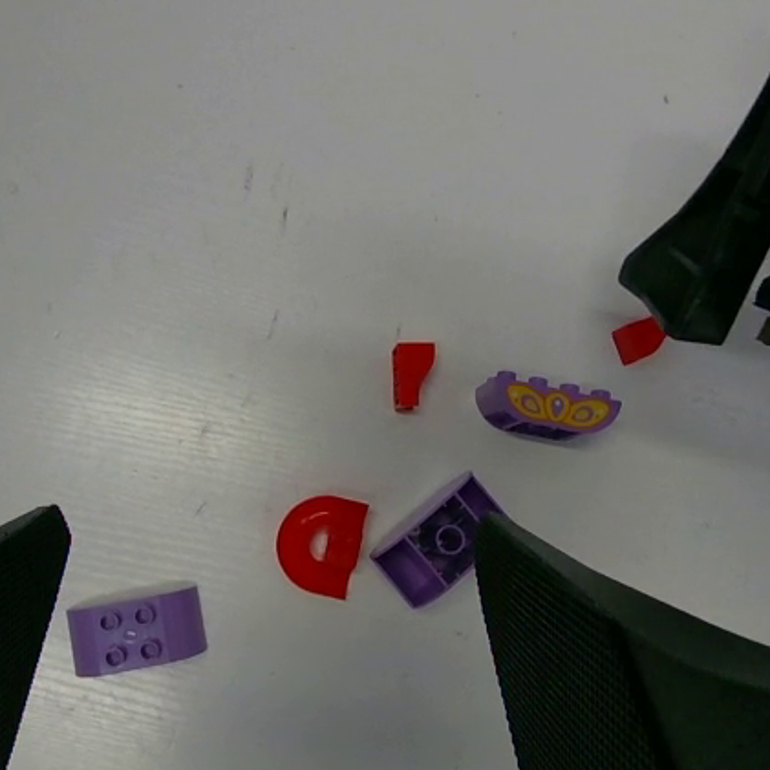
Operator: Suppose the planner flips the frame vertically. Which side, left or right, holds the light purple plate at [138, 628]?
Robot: left
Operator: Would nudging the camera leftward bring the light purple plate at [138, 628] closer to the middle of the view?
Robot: yes
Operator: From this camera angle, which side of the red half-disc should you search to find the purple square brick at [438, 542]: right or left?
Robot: right
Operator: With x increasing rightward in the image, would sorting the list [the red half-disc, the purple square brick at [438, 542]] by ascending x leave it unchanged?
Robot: yes
